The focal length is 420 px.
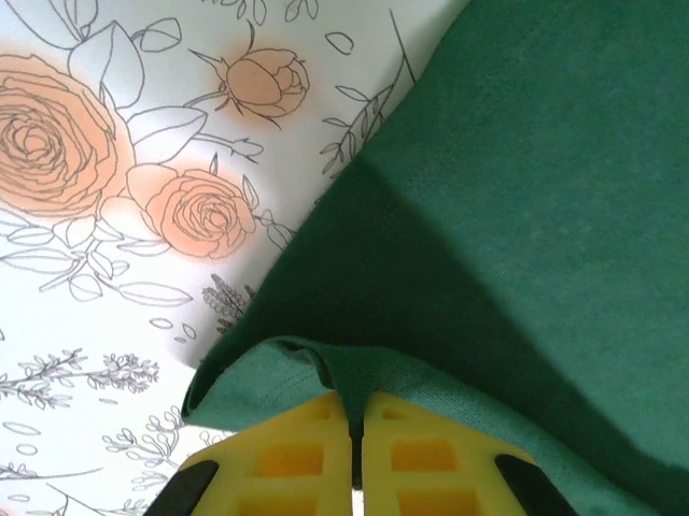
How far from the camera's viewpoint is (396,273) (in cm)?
13.3

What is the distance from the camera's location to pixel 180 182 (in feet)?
0.360

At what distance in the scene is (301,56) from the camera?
99 millimetres

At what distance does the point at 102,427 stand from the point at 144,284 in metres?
0.066

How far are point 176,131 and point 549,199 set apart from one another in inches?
4.27

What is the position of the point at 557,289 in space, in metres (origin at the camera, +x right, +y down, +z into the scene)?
(0.074, 0.011, 0.147)

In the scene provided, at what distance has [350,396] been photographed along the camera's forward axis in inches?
3.32

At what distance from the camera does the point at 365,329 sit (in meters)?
0.142

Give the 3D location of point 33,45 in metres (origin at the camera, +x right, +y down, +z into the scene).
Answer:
(-0.068, -0.046, 0.090)

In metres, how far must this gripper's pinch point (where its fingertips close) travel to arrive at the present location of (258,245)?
0.056

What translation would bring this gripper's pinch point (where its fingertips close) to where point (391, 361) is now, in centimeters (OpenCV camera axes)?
(0.9, -0.8, 1.3)

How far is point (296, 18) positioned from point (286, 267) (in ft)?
0.215

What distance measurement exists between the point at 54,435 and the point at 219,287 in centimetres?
8.8

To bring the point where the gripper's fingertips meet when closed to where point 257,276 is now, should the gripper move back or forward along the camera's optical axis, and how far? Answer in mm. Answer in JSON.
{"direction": "forward", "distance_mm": 35}

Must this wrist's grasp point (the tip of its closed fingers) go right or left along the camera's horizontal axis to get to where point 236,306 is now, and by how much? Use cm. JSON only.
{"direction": "left", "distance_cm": 3.7}

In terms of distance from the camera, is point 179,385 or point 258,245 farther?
point 179,385

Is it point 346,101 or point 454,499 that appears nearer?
point 454,499

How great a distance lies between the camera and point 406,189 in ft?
0.392

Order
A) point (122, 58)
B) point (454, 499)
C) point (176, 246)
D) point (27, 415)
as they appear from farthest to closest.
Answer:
1. point (27, 415)
2. point (176, 246)
3. point (122, 58)
4. point (454, 499)

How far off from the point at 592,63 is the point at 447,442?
0.337 feet

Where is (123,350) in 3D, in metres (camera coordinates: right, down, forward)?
(-0.073, 0.030, 0.135)

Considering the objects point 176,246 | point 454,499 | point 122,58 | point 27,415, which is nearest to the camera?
point 454,499

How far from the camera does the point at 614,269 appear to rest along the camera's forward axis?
14.6 centimetres

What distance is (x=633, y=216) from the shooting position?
0.447 feet

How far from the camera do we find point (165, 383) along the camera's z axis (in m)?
0.144

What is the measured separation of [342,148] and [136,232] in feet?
0.201

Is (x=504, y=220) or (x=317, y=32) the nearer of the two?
(x=317, y=32)
